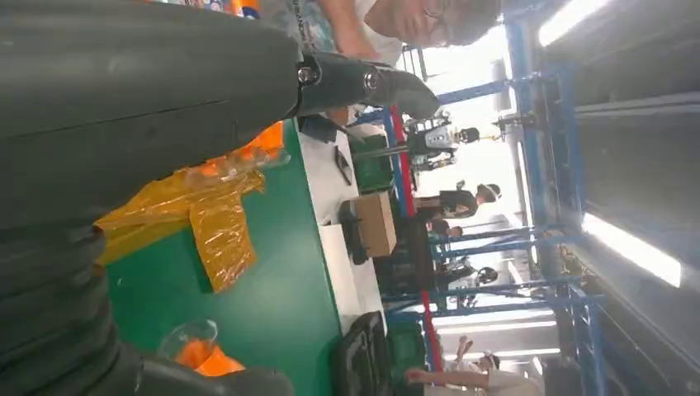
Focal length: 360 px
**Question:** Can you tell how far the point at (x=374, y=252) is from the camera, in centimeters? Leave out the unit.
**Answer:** 110.8

